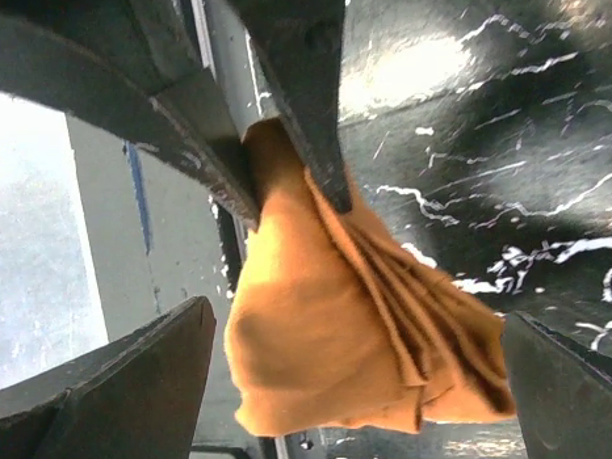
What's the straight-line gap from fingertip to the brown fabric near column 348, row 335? about 0.4 cm
